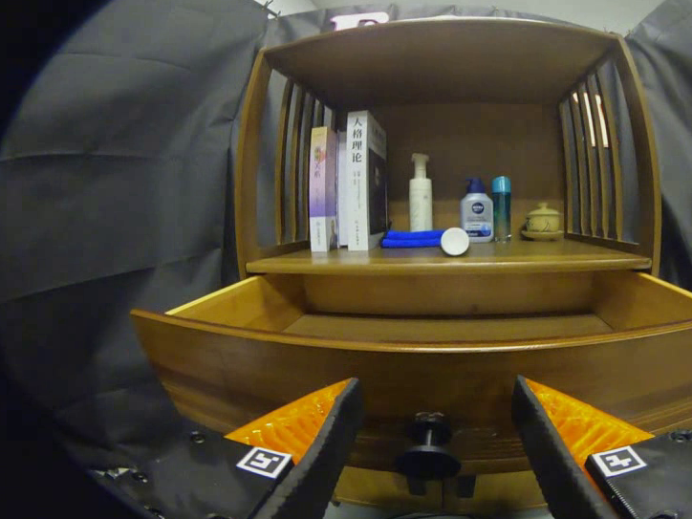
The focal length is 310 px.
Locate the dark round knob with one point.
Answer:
(427, 448)

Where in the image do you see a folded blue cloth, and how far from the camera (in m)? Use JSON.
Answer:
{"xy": [414, 238], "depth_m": 0.522}

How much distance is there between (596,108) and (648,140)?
19.0 centimetres

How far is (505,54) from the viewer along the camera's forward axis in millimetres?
352

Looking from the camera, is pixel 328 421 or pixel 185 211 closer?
pixel 328 421

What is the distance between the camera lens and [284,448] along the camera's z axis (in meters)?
0.088

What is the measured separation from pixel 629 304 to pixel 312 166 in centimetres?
53.2

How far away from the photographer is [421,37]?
13.60 inches

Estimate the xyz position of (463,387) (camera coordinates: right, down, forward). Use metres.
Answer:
(0.054, 0.074, 0.135)

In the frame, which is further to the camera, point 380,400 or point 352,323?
point 352,323

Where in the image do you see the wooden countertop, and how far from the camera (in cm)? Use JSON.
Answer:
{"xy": [449, 261], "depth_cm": 34.6}

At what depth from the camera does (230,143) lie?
0.966 meters

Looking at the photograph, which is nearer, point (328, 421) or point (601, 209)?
point (328, 421)

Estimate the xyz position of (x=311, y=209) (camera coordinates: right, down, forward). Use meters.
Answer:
(-0.062, -0.094, 0.524)

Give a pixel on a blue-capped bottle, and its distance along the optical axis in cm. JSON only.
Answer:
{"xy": [477, 210], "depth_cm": 53.0}

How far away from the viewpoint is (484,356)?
12.9 cm

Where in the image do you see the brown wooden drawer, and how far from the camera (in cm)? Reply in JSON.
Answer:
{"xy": [449, 375], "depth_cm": 13.6}

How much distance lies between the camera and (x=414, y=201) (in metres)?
0.572

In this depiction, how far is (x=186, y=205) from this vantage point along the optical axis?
0.886 metres

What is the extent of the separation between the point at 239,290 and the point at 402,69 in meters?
0.490

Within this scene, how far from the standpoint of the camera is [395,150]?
2.210 ft

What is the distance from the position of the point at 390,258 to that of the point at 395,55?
0.385m

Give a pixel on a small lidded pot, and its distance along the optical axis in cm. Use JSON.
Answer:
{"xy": [542, 221], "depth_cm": 50.0}
